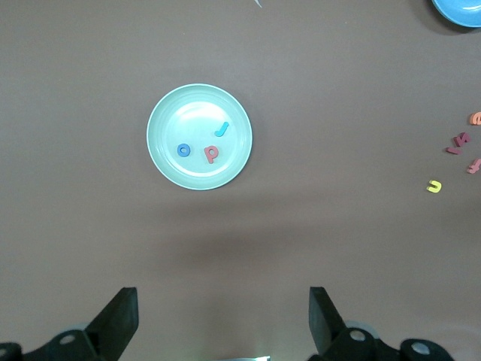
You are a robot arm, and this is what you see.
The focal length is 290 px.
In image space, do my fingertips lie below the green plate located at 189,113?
Yes.
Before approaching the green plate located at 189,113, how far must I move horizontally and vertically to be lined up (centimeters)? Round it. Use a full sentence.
For the TCP to aim directly at the green plate located at 189,113, the required in-plane correction is 9 cm to the left and 16 cm up.
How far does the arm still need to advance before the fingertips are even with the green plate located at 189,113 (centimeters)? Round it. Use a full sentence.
Projected onto the approach axis, the distance from the fingertips to the green plate located at 189,113 comes to 41 cm.
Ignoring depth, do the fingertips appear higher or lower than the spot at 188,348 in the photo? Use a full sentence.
In the photo, the fingertips appear higher than the spot at 188,348.
